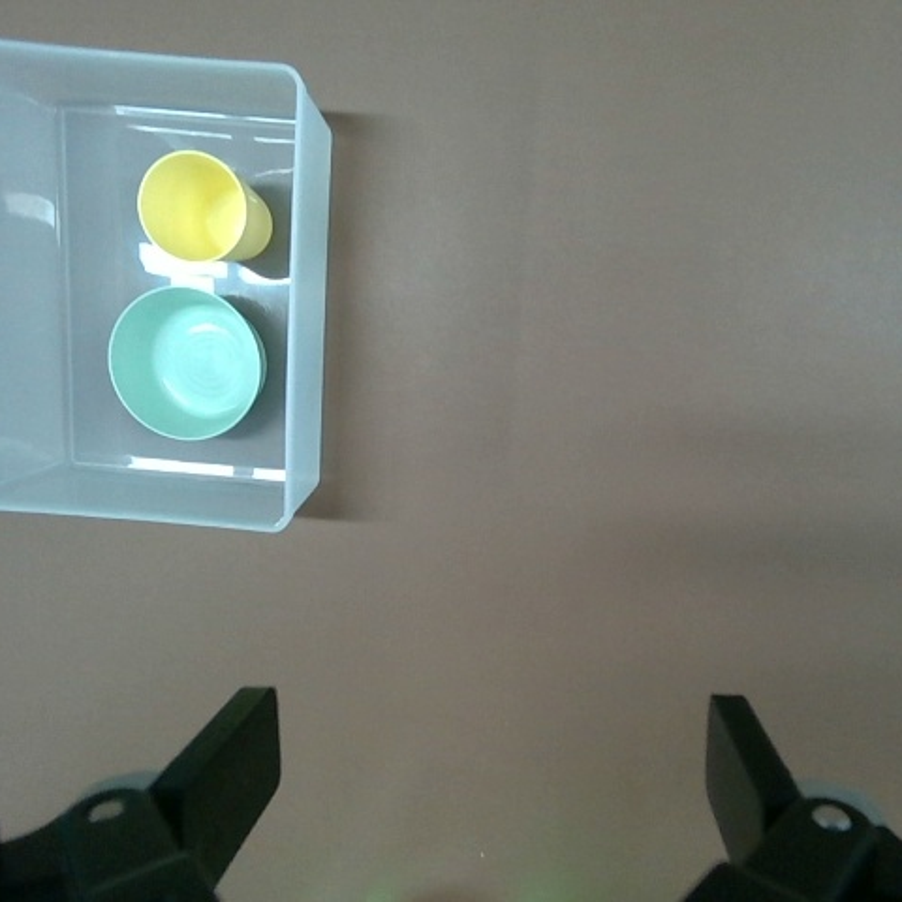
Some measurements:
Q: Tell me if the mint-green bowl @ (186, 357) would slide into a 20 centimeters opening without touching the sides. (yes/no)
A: Yes
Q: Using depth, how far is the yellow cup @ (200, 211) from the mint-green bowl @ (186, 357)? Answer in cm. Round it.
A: 12
